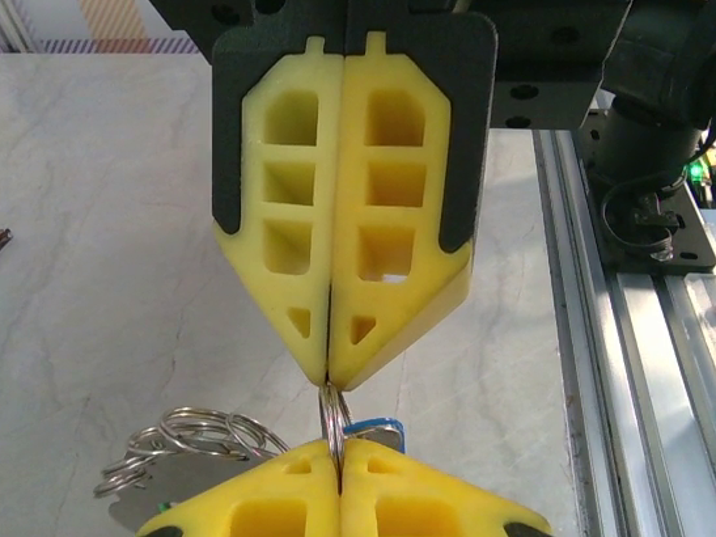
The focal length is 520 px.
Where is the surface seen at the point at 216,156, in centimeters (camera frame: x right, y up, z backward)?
(-2.7, 2.2, -9.9)

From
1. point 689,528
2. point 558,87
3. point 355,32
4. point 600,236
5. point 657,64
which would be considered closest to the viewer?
point 355,32

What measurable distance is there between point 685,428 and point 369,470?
26.7 centimetres

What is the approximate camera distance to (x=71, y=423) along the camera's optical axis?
293 mm

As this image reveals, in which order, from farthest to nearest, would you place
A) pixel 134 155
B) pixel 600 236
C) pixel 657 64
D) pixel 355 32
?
pixel 134 155 > pixel 600 236 > pixel 657 64 > pixel 355 32

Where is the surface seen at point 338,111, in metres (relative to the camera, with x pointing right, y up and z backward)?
(-0.004, 0.028, -0.092)

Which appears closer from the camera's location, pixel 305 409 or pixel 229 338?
pixel 305 409

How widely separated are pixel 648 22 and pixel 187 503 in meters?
0.361

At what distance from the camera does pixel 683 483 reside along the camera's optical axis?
0.257 m

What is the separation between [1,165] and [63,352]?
0.273 m

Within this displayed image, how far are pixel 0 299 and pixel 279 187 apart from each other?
0.365 meters

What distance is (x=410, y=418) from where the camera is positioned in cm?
28.7

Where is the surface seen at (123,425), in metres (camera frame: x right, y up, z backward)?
(-0.137, -0.091, -0.292)

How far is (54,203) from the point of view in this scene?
1.450 feet

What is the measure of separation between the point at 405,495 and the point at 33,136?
0.596 metres

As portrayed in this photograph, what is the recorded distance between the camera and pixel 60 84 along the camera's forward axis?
60.8 centimetres

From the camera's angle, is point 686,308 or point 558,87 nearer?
point 558,87

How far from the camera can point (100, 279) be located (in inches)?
14.76

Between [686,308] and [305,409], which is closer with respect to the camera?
[305,409]

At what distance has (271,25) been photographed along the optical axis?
0.095m

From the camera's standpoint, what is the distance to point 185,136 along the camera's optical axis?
50.7 cm

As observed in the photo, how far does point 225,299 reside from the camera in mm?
355

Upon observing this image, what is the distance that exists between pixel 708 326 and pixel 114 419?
1.189 ft
